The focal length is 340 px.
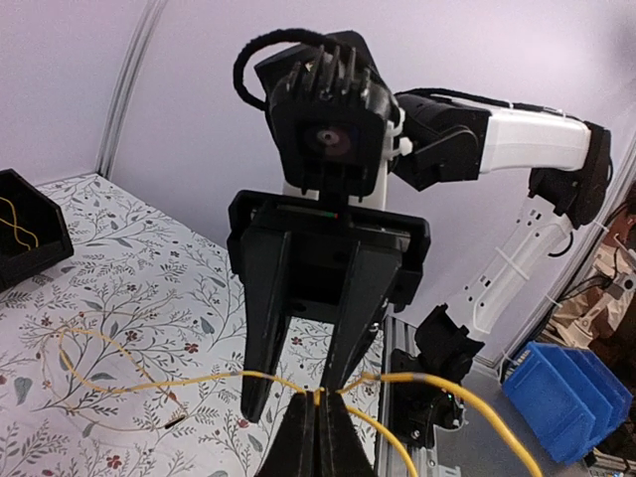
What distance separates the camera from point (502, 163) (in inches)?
10.17

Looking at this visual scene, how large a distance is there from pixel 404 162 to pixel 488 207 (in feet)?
1.421

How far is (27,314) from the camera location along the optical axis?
0.283 m

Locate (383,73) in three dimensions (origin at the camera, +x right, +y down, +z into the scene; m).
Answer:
(0.119, -0.280, 0.538)

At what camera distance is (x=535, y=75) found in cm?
47.2

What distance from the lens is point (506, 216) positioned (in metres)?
0.567

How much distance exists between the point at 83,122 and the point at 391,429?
79.5 centimetres

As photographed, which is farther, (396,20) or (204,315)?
(396,20)

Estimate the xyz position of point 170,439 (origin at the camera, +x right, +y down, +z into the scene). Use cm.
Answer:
(-13.7, 19.5, 26.1)

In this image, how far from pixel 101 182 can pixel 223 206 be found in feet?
0.927

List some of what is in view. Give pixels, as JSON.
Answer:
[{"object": "thin yellow cable", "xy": [452, 384]}]

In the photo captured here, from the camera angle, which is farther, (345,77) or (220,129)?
(220,129)

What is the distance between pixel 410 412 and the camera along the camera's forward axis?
1.357ft

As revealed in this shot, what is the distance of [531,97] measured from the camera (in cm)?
48.6

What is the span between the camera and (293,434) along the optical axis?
0.227 feet

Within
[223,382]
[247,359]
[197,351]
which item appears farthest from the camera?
[197,351]

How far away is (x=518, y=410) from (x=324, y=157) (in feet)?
2.179

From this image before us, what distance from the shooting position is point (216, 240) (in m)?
0.691
